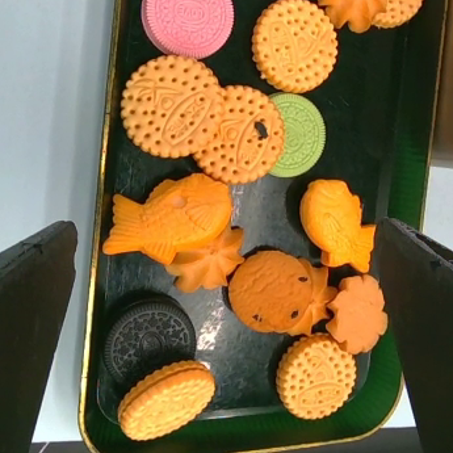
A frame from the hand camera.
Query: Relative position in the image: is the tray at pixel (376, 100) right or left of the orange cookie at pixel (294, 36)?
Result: Right
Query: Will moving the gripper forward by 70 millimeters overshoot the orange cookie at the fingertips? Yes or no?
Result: No
